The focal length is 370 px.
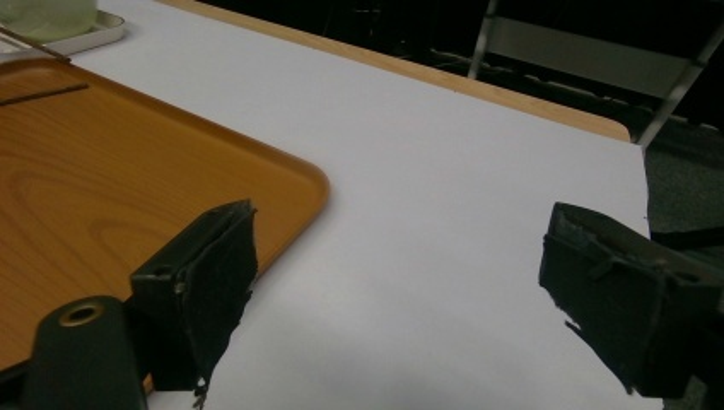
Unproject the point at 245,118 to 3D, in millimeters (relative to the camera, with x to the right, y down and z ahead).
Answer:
(-110, -81, 351)

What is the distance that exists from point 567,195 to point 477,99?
0.166 meters

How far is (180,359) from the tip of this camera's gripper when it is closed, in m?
0.065

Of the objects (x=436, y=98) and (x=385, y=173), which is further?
(x=436, y=98)

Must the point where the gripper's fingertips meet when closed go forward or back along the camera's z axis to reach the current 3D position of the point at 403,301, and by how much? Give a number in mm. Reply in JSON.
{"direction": "forward", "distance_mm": 104}

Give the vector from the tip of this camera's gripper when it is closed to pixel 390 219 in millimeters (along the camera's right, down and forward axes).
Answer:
(12, 4, 153)

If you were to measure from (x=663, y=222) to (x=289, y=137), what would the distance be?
1506 mm

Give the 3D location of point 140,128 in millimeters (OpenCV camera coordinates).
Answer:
(-190, -65, 318)

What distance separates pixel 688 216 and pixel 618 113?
1.989 feet

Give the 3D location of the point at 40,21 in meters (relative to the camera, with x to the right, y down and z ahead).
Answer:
(-0.355, -0.202, 0.408)

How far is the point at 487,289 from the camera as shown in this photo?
227 millimetres

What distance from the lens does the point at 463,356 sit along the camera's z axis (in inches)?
7.64

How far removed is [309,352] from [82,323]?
14.3 cm

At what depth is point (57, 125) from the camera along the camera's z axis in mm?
312

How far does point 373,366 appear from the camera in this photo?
7.35 inches

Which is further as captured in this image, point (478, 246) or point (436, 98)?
point (436, 98)

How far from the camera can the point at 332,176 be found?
0.972 ft

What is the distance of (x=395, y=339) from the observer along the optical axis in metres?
0.199

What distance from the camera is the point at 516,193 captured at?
30.0 centimetres

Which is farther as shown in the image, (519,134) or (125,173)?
(519,134)

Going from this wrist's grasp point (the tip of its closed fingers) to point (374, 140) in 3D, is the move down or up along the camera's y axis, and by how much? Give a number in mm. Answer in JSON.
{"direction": "up", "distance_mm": 65}

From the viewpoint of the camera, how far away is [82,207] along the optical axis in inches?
9.65

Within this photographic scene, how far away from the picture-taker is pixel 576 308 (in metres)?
0.080

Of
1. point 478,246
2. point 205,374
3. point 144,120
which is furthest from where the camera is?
point 144,120

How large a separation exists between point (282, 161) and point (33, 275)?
16.6cm

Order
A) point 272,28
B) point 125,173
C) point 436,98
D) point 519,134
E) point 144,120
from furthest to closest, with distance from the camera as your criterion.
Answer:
1. point 272,28
2. point 436,98
3. point 519,134
4. point 144,120
5. point 125,173

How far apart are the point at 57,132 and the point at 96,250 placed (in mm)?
153
